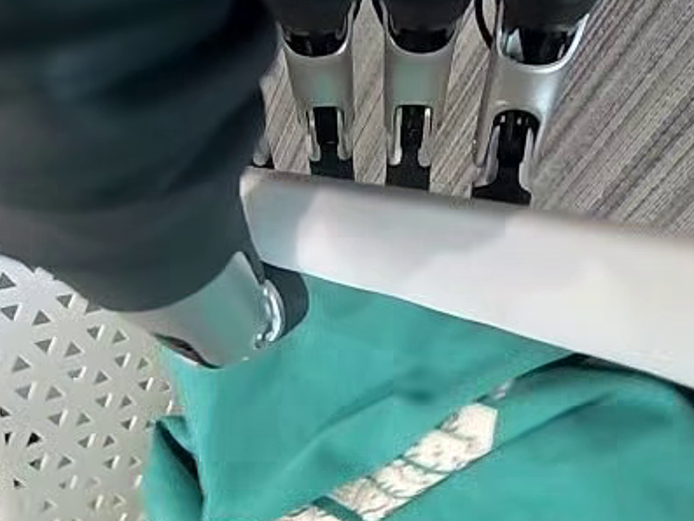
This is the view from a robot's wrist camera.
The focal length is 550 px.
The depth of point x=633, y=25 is 54.1 cm.
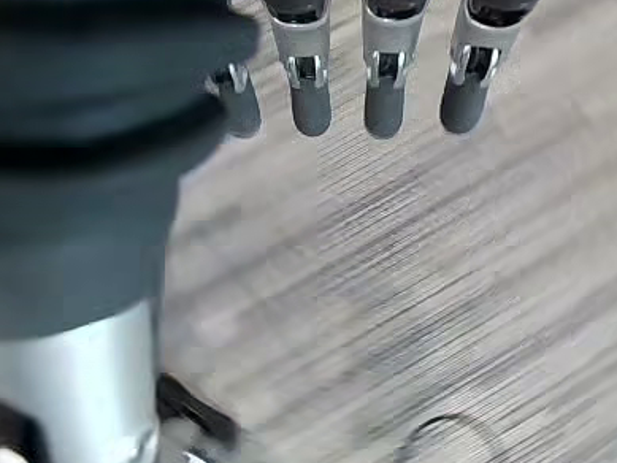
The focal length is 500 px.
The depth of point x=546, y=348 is 59.4 cm.
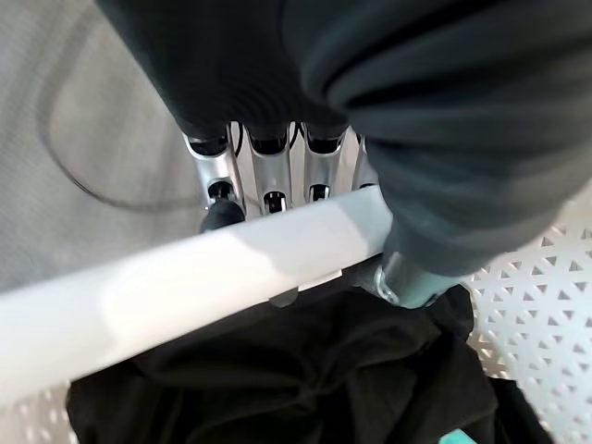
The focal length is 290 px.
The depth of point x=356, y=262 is 9.9 cm.
